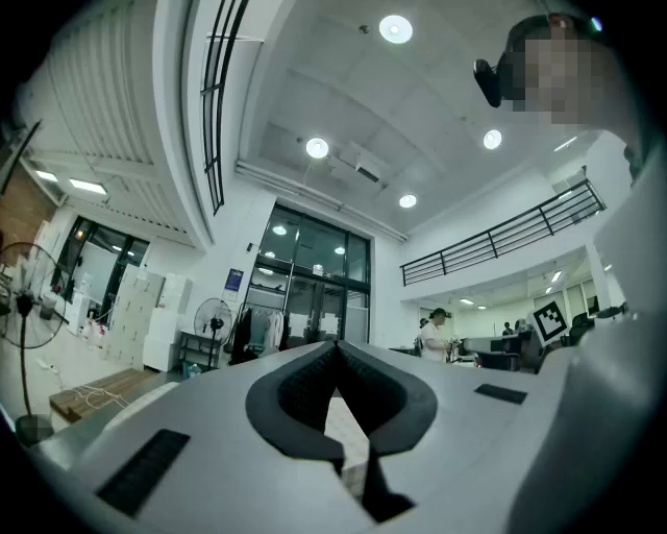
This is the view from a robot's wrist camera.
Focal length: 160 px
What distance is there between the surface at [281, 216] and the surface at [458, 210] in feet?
I get 19.6 feet.
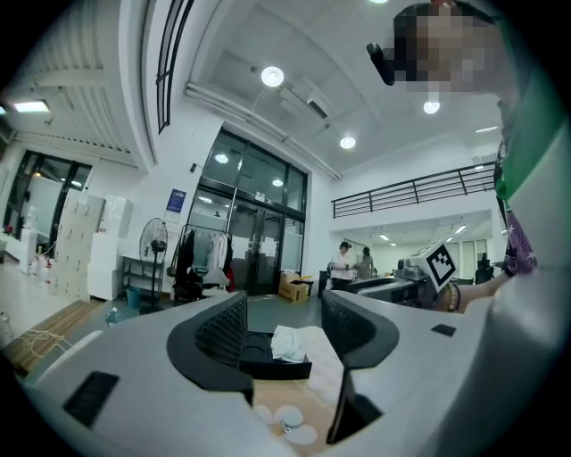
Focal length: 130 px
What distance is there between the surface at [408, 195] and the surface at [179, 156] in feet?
I get 21.7 feet.
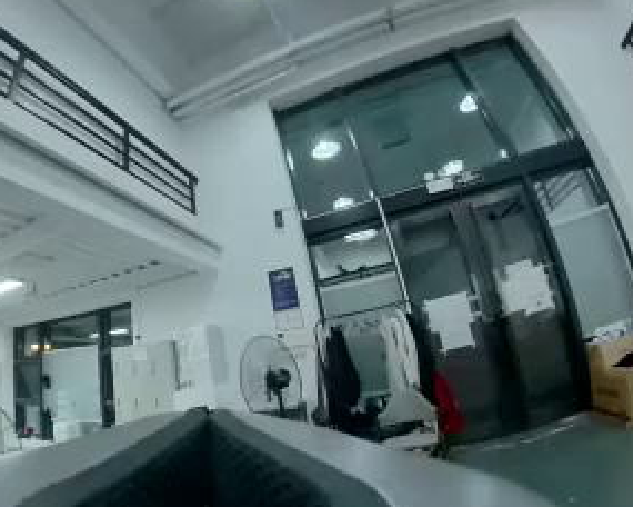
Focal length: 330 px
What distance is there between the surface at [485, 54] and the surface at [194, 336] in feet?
I get 18.0 feet.
